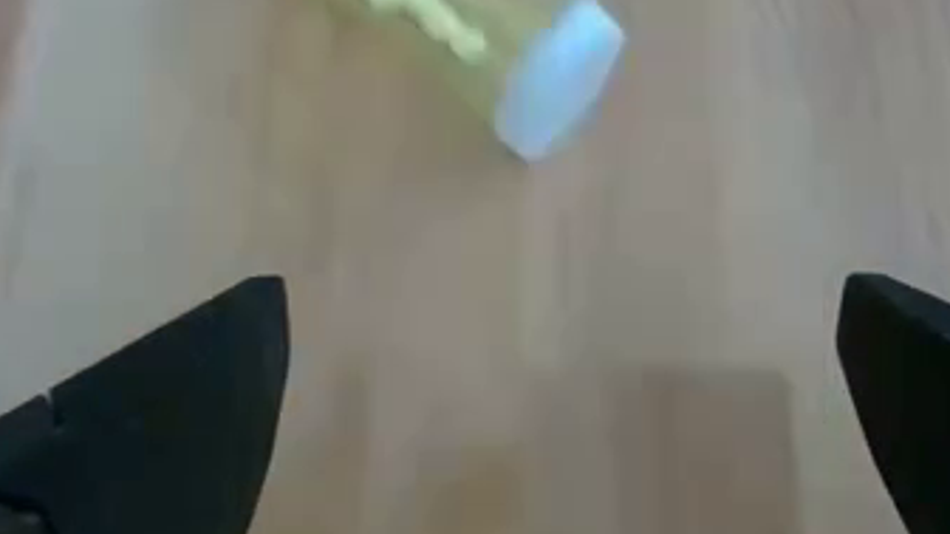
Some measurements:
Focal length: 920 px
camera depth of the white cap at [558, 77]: 0.15 m.
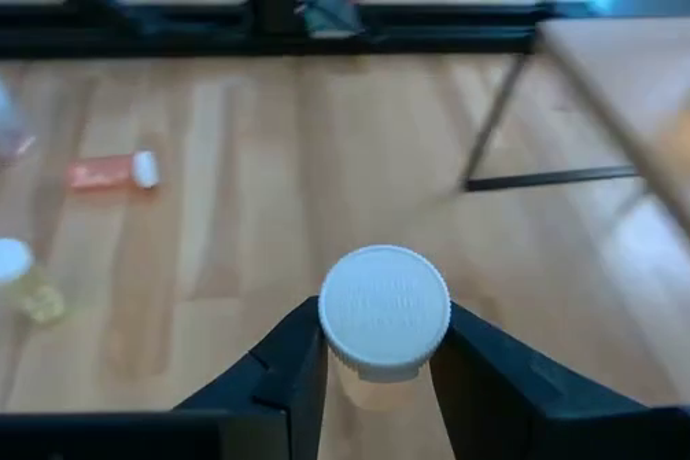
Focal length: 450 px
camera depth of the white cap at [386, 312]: 0.09 m.
